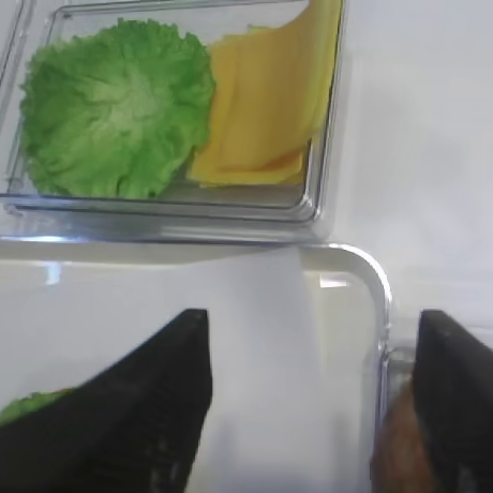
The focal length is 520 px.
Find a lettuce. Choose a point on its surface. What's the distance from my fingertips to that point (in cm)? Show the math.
Where the fingertips would meet: pixel (312, 348), depth ≈ 12.2 cm
Lettuce: pixel (117, 102), depth ≈ 32.5 cm
Forward = object depth - fingertip depth = 32.5 - 12.2 = 20.3 cm
Right of the fingertips ≈ -12.1 cm
Down from the fingertips ≈ -11.1 cm
Straight-line distance = sqrt(forward^2 + right^2 + down^2) = sqrt(20.3^2 + (-12.1)^2 + (-11.1)^2) = 26.1 cm
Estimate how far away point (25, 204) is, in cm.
30.3
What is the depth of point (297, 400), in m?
0.28
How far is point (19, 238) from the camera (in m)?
0.33
